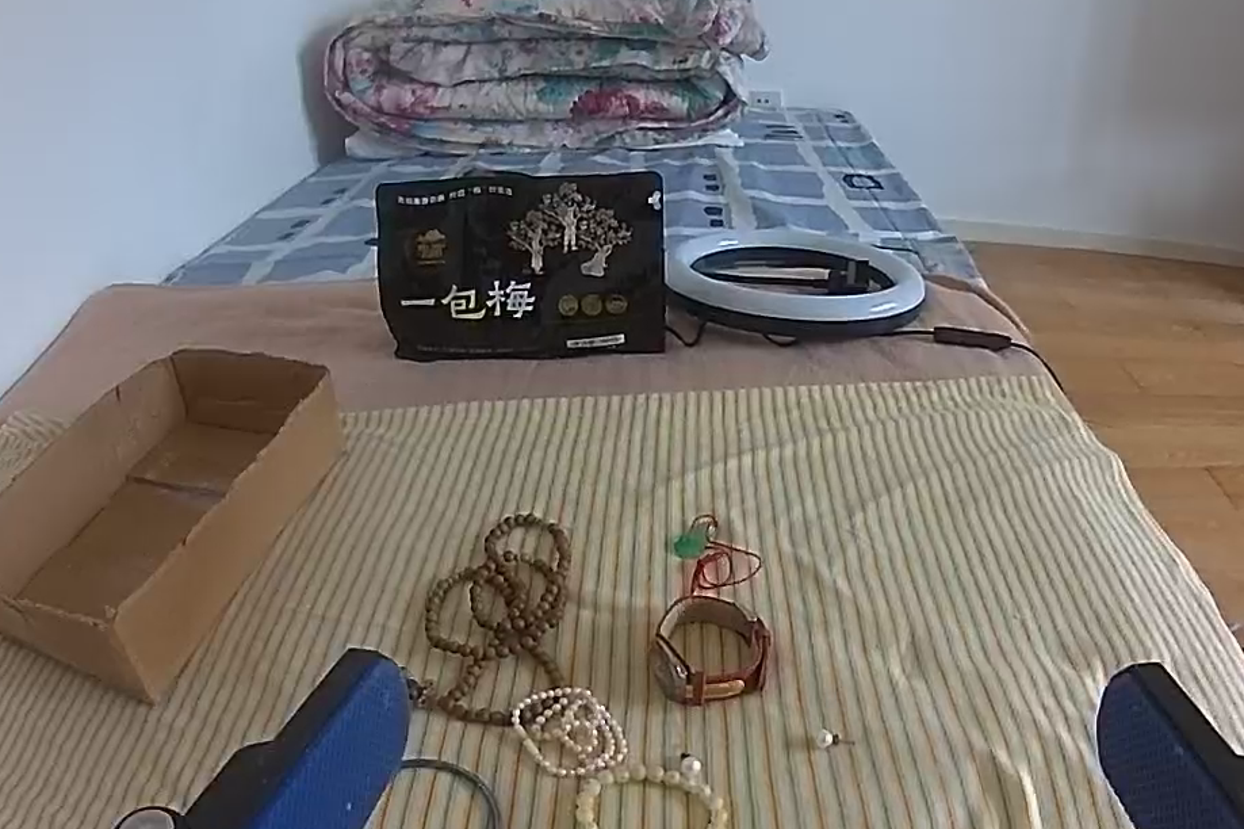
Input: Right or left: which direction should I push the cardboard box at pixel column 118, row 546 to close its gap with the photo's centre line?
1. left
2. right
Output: 2
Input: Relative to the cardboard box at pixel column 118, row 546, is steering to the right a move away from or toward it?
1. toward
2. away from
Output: 2
